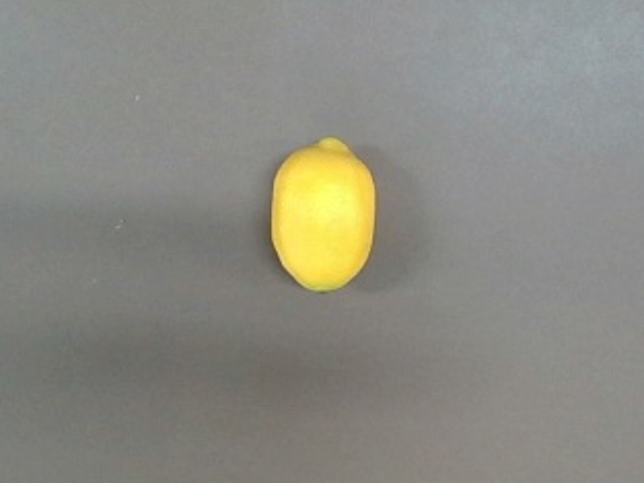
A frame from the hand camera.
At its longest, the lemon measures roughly 9.1 centimetres.
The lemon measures 5.9 centimetres across.
